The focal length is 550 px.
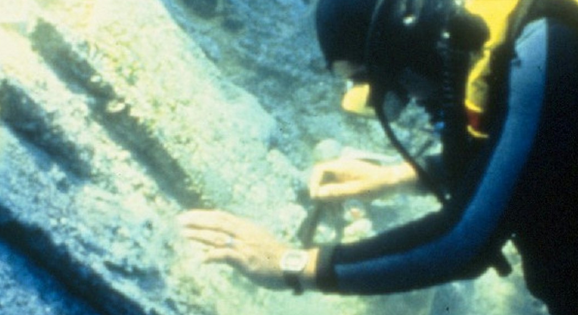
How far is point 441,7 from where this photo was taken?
191 cm

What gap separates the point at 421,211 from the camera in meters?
4.54

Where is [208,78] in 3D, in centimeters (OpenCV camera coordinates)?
(-62, -62, 429)

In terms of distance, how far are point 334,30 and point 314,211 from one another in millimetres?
1237

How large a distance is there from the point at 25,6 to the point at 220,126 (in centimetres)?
148

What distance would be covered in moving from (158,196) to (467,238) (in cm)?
197

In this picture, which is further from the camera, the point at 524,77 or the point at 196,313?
the point at 196,313

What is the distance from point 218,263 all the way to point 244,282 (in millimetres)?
447

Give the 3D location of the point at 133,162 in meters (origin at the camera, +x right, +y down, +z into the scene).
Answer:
(-0.93, 0.03, 3.30)

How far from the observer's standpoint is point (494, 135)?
1787 mm

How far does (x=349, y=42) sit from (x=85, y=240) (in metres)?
1.47

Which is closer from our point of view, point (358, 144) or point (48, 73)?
point (48, 73)

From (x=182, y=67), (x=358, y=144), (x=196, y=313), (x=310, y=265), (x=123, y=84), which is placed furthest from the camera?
(x=358, y=144)

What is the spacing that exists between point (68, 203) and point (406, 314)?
99.1 inches

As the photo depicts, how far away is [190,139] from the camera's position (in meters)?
3.49

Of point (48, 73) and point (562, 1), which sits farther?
point (48, 73)

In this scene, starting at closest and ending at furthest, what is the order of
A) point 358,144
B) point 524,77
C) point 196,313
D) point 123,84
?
point 524,77, point 196,313, point 123,84, point 358,144

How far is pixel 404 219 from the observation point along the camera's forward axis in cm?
445

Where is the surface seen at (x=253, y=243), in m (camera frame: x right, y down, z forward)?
(-0.16, 0.39, 2.51)

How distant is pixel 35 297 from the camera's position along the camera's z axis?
2299 millimetres

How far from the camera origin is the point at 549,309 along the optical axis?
2385mm

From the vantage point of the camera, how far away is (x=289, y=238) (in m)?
3.56

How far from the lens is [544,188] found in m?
1.76
